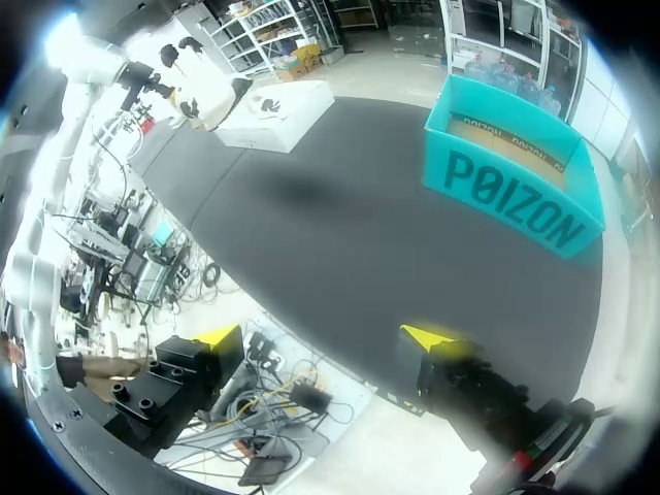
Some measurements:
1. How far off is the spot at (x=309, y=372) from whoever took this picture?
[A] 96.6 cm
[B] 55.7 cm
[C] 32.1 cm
A
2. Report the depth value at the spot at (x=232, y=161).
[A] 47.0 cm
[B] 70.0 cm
B
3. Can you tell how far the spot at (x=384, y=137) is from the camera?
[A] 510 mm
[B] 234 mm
A
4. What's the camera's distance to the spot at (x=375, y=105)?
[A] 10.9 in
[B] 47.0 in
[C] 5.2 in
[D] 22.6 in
D
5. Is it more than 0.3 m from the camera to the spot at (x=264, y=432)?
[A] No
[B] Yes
B
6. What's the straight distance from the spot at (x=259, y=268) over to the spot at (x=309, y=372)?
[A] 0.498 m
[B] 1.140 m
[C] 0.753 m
C
